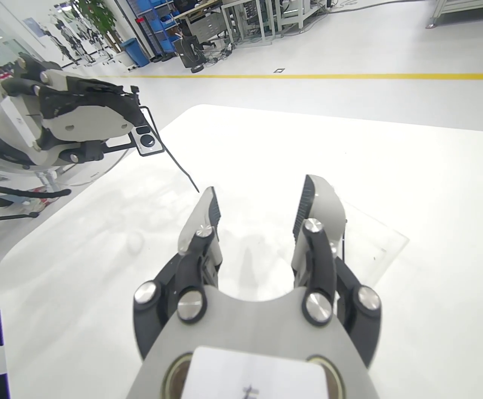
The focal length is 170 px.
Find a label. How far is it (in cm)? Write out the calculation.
Pixel: (219, 373)
Endpoints: (188, 372), (324, 372)
Apparent size = 324 − 188 = 136 px
Real size ≈ 3.4 cm
Distance = focal length × real size / apparent size = 170 × 3.4 / 136 = 4.2 cm
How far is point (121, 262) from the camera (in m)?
0.264
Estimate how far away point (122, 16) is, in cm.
350.9
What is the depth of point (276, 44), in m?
2.953
